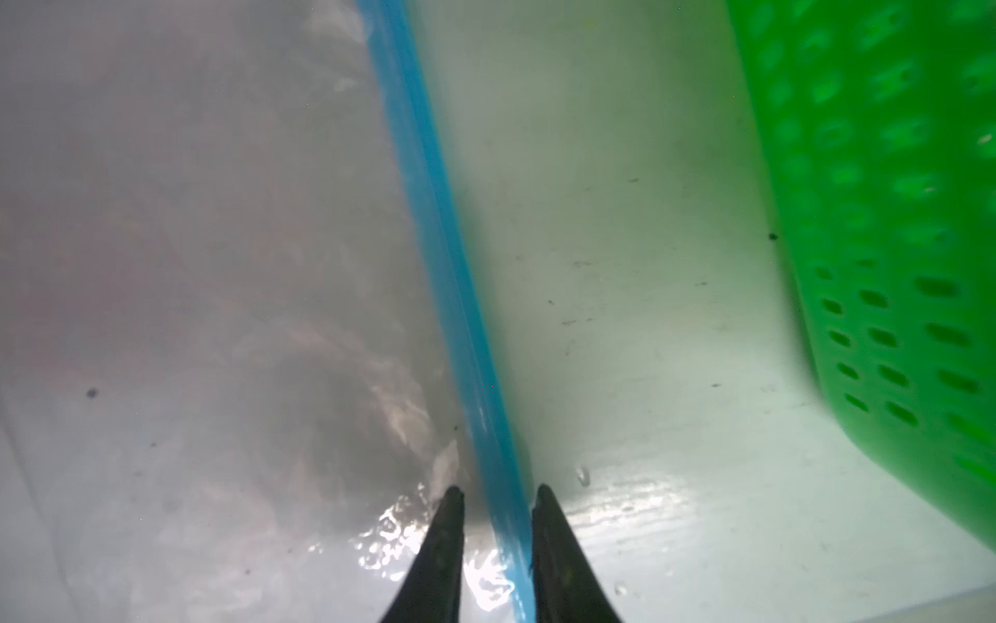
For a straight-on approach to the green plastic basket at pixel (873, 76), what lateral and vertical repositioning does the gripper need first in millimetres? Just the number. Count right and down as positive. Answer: 60, -93
